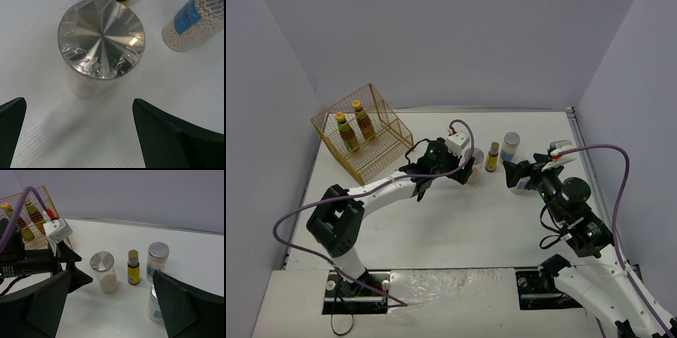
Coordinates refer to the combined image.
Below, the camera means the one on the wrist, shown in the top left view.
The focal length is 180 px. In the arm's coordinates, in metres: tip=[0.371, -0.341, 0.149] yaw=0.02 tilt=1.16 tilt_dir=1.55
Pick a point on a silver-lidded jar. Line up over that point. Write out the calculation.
Silver-lidded jar: pixel (101, 37)
Where the gripper would land: (74, 115)
Error right in the image ≈ 0.015 m
Error up in the image ≈ 0.044 m
Image right, in the arm's axes = (cos(yaw), sin(yaw)) = (cos(0.02), sin(0.02)) = (1.000, 0.020)
Image up, in the arm's axes = (-sin(yaw), cos(yaw)) = (-0.020, 1.000)
Move = error right × image right + error up × image up = 0.015 × (1.000, 0.020) + 0.044 × (-0.020, 1.000) = (0.014, 0.044) m
New position = tip + move = (0.371, -0.341) + (0.014, 0.044) = (0.385, -0.297) m
Length of the move = √(0.014² + 0.044²) = 0.046 m
Lined up before the move (within 0.02 m)? 0.046 ≥ 0.02, so no
